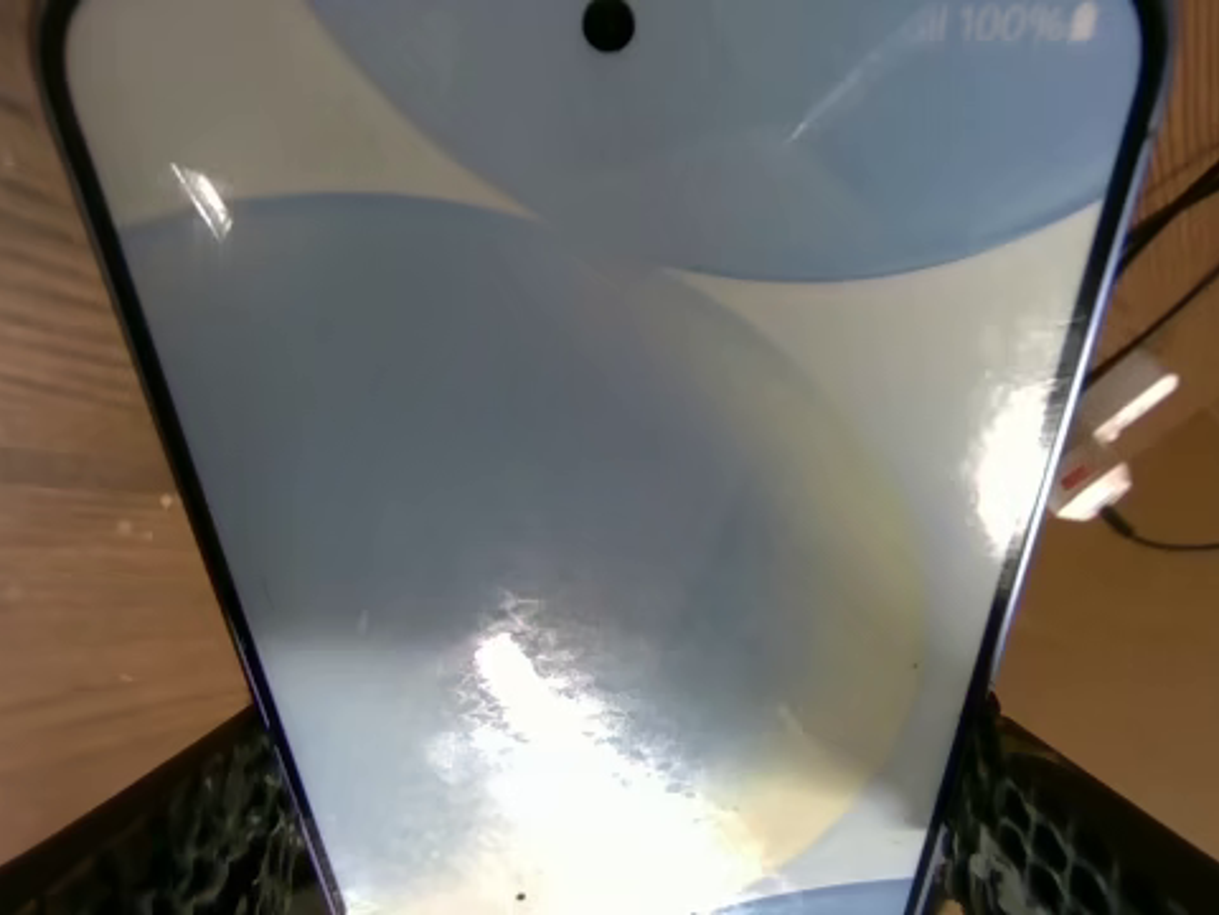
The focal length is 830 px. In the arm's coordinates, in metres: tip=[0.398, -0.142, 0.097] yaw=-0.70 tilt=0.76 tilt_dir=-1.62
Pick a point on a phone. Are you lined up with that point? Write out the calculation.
Phone: pixel (608, 280)
Going straight down, the gripper lands at: (634, 751)
Gap right in the image ≈ 0.009 m (as if seen from straight overhead; perspective puts the point's pixel left of the landing spot)
Gap up in the image ≈ 0.055 m
Image right, in the arm's axes = (cos(yaw), sin(yaw)) = (cos(-0.70), sin(-0.70)) = (0.765, -0.644)
Image up, in the arm's axes = (-sin(yaw), cos(yaw)) = (0.644, 0.765)
Move = gap right × image right + gap up × image up = 0.009 × (0.765, -0.644) + 0.055 × (0.644, 0.765) = (0.042, 0.036) m
Target = tip + move = (0.398, -0.142) + (0.042, 0.036) = (0.440, -0.106) m
Distance to move = √(0.042² + 0.036²) = 0.055 m
Lined up (within 0.02 m)? 0.055 ≥ 0.02, so no
